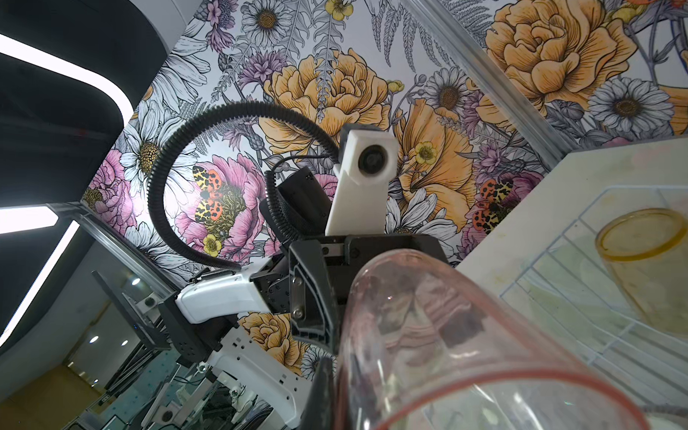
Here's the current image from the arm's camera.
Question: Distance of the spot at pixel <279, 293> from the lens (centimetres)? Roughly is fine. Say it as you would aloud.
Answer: Twenty-nine centimetres

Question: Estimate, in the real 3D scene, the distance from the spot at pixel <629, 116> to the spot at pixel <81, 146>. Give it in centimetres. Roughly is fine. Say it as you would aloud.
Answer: Two hundred ninety-six centimetres

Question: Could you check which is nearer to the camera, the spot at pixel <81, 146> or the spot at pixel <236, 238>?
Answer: The spot at pixel <236, 238>

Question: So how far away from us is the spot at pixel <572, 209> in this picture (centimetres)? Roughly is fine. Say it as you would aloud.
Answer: Forty-eight centimetres

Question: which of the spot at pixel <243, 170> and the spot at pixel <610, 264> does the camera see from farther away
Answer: The spot at pixel <243, 170>

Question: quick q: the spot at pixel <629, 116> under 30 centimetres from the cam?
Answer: No

